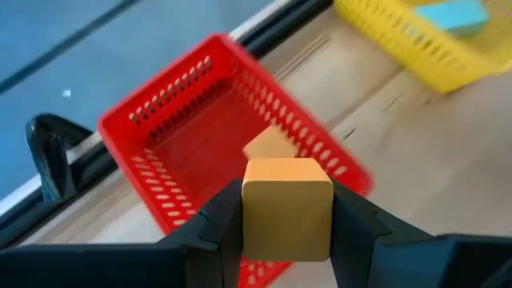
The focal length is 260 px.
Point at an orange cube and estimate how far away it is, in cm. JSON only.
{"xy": [287, 210], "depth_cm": 8.3}
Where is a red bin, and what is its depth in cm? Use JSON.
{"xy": [172, 132], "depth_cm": 22.7}
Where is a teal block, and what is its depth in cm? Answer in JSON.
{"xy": [454, 15], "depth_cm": 21.4}
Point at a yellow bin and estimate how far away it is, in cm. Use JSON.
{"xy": [416, 40], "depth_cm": 19.4}
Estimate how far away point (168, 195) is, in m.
0.18
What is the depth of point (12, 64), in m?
1.40
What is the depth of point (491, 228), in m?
0.18
